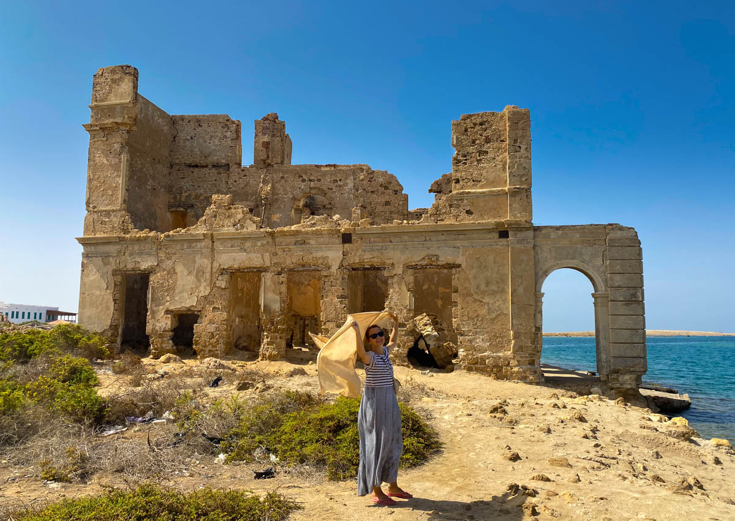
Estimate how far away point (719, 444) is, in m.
7.787
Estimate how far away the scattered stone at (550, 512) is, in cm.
444.5
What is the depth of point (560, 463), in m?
5.844
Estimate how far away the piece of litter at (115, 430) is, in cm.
713.9
